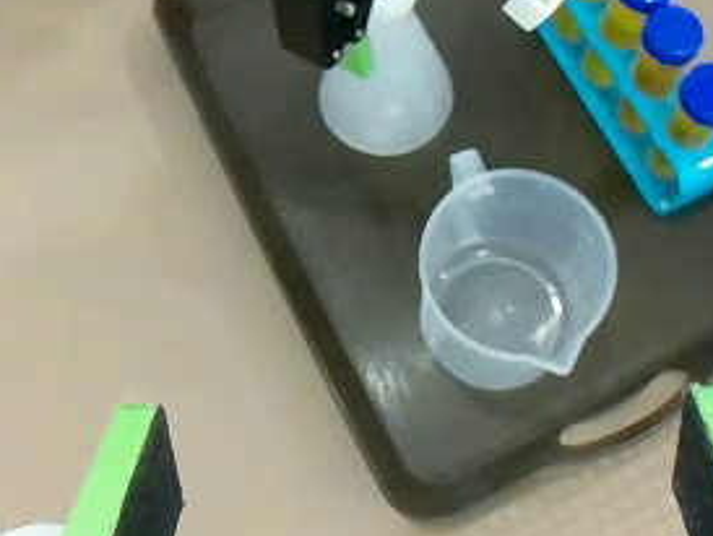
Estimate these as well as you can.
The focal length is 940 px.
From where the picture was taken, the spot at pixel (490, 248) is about 0.531 metres away.
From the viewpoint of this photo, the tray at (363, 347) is 0.551 metres away.
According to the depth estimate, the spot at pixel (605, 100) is 0.575 metres from the camera.
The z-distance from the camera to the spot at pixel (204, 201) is 0.588 metres.
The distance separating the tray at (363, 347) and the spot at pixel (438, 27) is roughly 0.221 metres.
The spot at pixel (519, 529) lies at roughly 0.518 metres from the camera.
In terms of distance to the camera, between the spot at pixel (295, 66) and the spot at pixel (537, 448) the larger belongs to the spot at pixel (295, 66).
